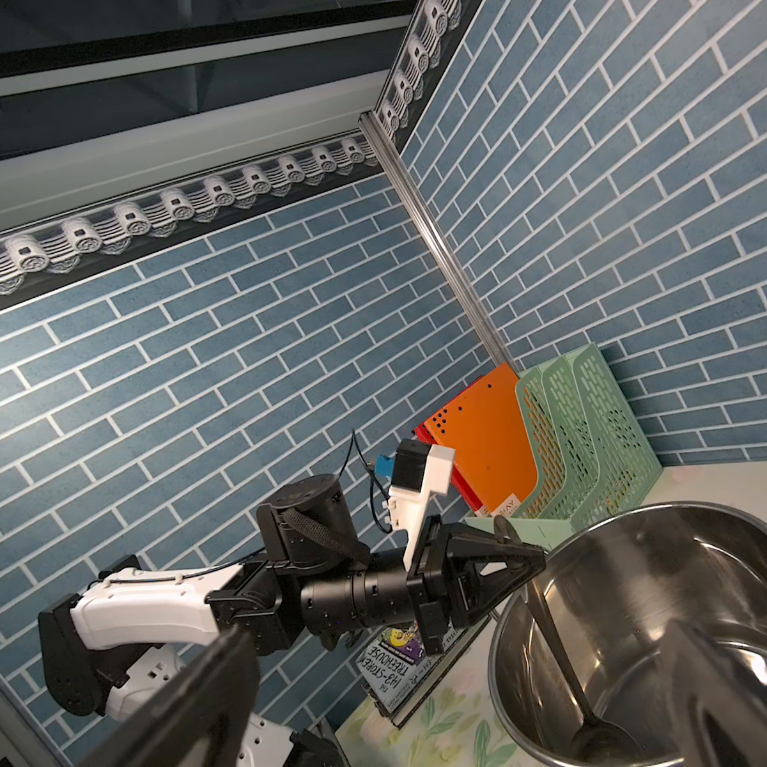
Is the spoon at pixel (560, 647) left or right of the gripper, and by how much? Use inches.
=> 4.3 to the right
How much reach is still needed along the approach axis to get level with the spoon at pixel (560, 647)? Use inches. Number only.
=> 8.3
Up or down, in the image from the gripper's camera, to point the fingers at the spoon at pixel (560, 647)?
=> down
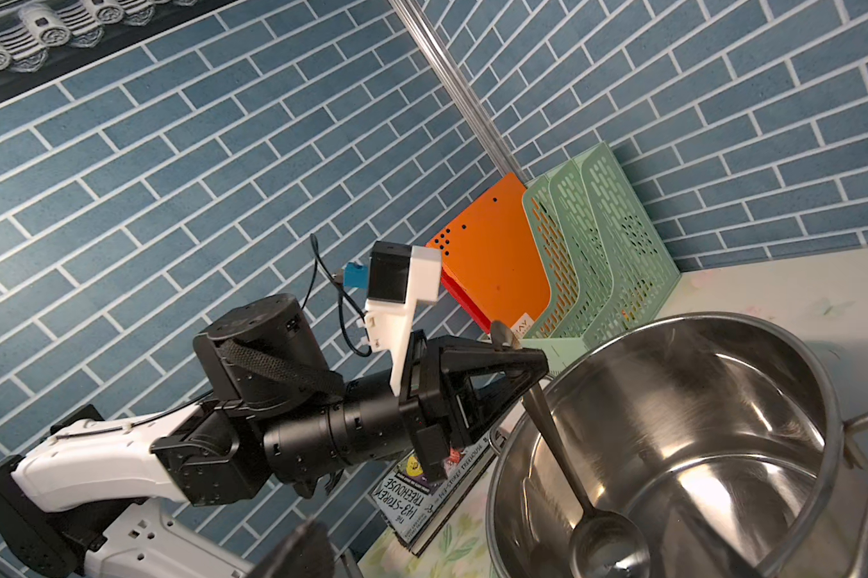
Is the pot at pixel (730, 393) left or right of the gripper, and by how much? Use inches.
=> 8.9 to the right
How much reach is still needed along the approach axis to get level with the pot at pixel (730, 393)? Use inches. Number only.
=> 10.2
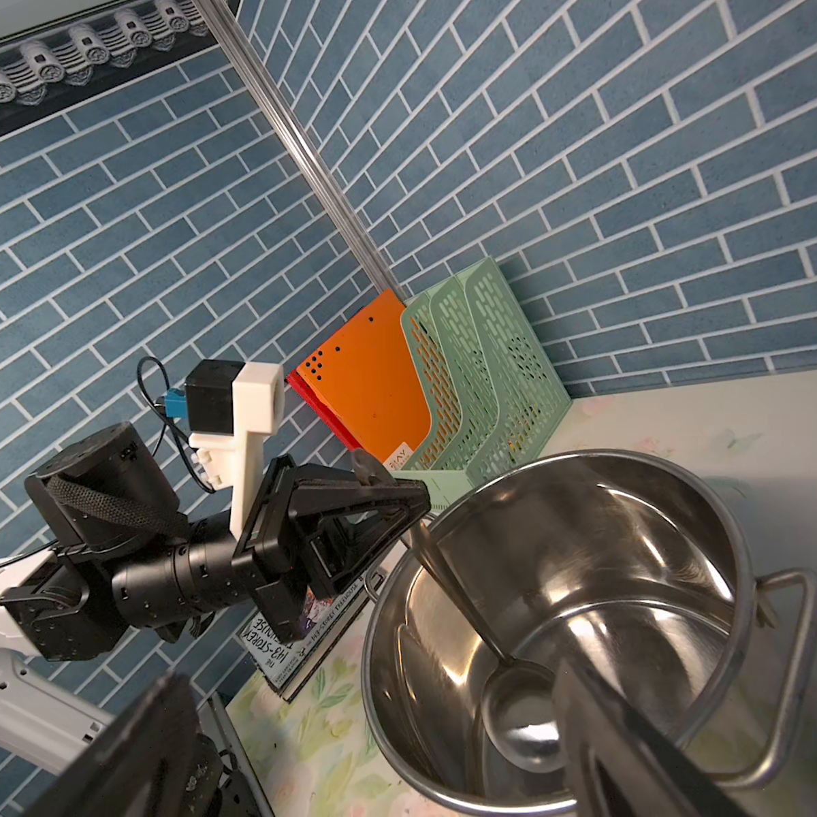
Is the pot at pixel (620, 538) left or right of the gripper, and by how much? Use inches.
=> 8.8 to the right
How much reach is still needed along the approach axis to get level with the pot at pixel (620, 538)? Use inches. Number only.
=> 10.1
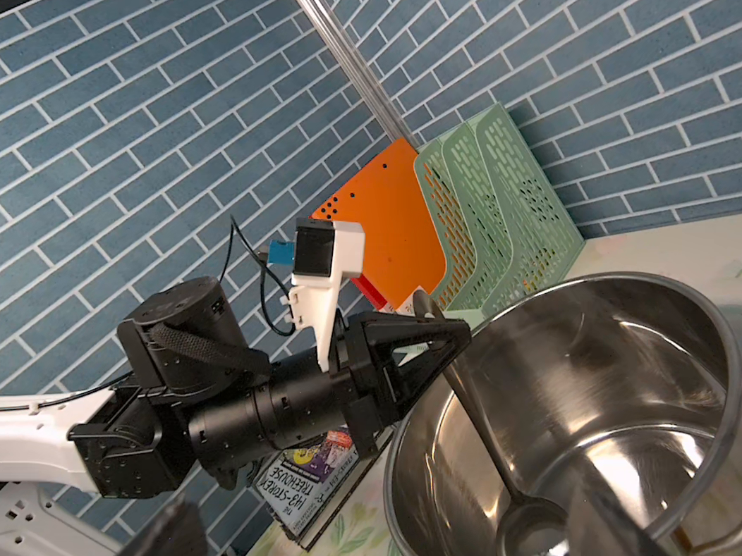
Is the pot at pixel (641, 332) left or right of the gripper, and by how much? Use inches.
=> 8.8 to the right
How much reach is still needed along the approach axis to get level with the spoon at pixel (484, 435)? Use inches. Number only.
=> 9.8
